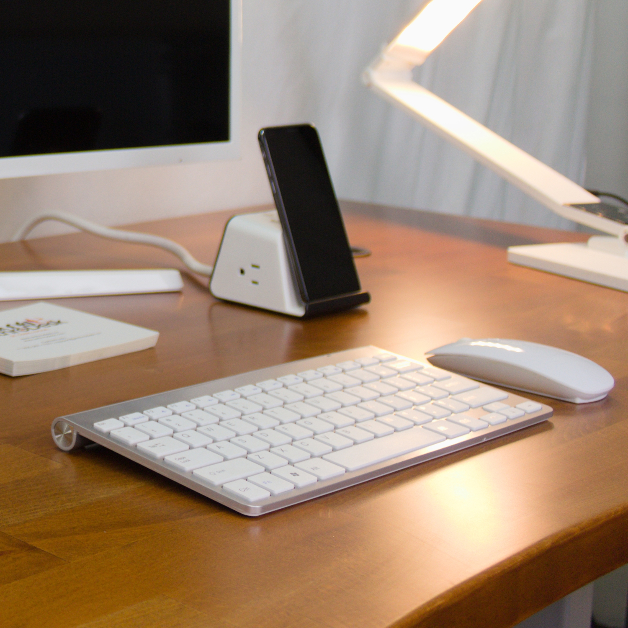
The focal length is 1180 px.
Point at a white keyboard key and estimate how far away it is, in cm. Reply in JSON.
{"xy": [384, 448], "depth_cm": 61.4}
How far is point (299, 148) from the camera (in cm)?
89.1
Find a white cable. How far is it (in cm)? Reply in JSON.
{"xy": [116, 236], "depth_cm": 101.8}
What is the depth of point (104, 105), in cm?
88.4
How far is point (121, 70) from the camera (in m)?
0.889
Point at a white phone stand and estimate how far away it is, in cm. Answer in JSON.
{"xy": [264, 270], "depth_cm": 86.5}
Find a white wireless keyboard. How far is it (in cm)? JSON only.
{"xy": [301, 425], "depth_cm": 62.7}
